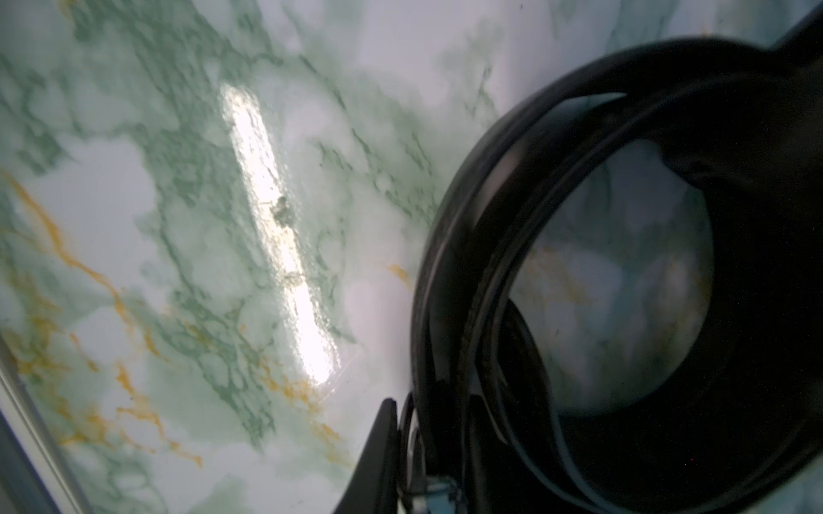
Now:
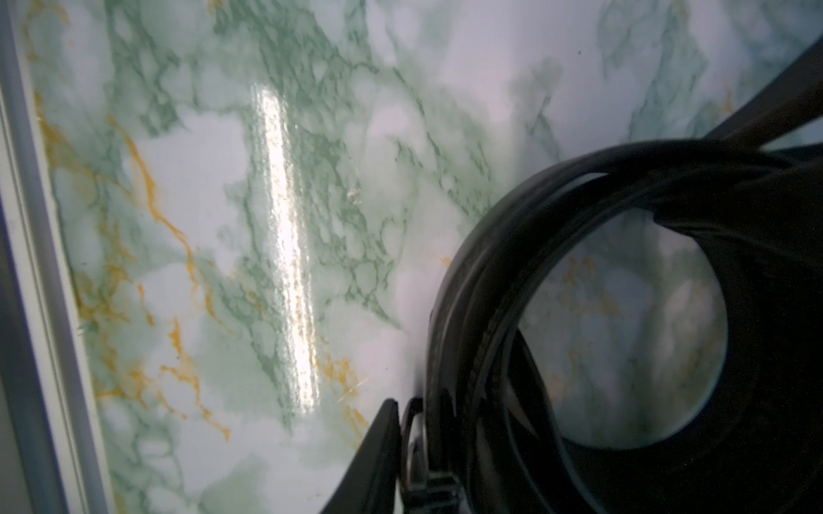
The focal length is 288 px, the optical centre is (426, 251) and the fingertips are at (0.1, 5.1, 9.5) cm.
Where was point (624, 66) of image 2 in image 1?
[577, 16]
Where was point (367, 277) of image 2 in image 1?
[312, 296]
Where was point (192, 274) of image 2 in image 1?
[124, 316]
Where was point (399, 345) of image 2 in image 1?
[357, 358]
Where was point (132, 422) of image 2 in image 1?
[102, 461]
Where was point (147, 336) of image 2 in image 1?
[93, 382]
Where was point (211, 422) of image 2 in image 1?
[181, 452]
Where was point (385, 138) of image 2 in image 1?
[304, 142]
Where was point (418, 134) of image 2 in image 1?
[341, 132]
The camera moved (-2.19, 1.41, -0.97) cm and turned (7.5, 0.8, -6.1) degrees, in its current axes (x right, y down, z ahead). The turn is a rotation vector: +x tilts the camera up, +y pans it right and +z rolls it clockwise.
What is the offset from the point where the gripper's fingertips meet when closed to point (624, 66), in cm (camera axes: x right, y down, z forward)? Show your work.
Same point in image 1: (577, 16)
Lens distortion: small
Corrected for the turn = (577, 16) rotated by (-7.5, -0.8, 6.1) degrees = (579, 89)
Parallax in x = 579 - 624 = -45 px
Pixels from centre = 579 - 426 = 153 px
Depth = (focal length * move right - pixels from centre * move ahead) / parallax = (288 * (-2.19) - 153 * (-0.97)) / (-45) = (-630.72 - (-148.41)) / (-45) = -482.31 / (-45) = 10.7 cm
Right of the camera ~ 7.4 cm
Down from the camera ~ -6.5 cm
Offset = (right, down, depth) - fingertips = (7.4, -6.5, 10.7) - (0.1, 5.1, 9.5) = (7.3, -11.6, 1.2) cm
Between the fingers? no
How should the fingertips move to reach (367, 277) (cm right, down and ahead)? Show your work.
Same point in image 1: (312, 296)
Lens distortion: small
Corrected for the turn = (312, 296) rotated by (-7.5, -0.8, 6.1) degrees = (298, 323)
Parallax in x = 298 - 367 = -69 px
Pixels from centre = 298 - 426 = -128 px
Depth = (focal length * move right - pixels from centre * move ahead) / parallax = (288 * (-2.19) - (-128) * (-0.97)) / (-69) = (-630.72 - 124.16) / (-69) = -754.88 / (-69) = 10.9 cm
Right of the camera = (x - centre x) * depth / focal length = (367 - 426) * 10.9 / 288 = -2.2 cm
Down from the camera = (y - centre y) * depth / focal length = (277 - 251) * 10.9 / 288 = 1.0 cm
Offset = (right, down, depth) - fingertips = (-2.2, 1.0, 10.9) - (0.1, 5.1, 9.5) = (-2.3, -4.1, 1.4) cm
Between the fingers? no
